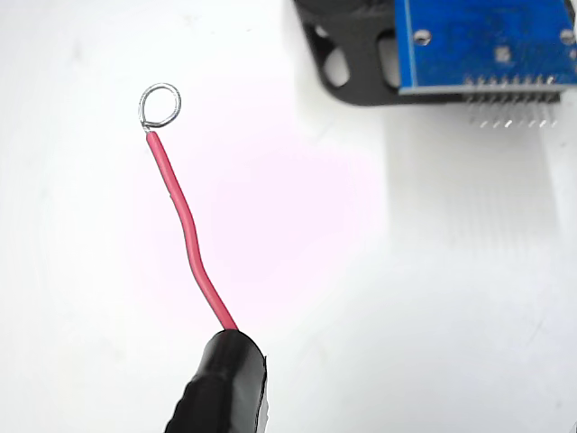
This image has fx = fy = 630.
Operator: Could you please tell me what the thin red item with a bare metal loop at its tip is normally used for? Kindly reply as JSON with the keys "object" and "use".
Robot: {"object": "insulated wire", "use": "carrying electrical current or signals between parts of a circuit"}
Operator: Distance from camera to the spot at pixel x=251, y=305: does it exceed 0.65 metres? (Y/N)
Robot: N.
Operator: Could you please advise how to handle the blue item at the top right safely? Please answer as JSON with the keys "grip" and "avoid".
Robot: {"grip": "hold it gently by its edges away from the pins", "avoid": "bending the metal pins or touching the circuitry"}
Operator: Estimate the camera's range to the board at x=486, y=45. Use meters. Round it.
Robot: 0.25 metres.
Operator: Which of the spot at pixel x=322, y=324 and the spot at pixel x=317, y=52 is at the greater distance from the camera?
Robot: The spot at pixel x=317, y=52.
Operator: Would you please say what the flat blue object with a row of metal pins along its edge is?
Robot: A circuit board
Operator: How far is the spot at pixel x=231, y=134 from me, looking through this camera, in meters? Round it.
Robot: 0.36 metres.
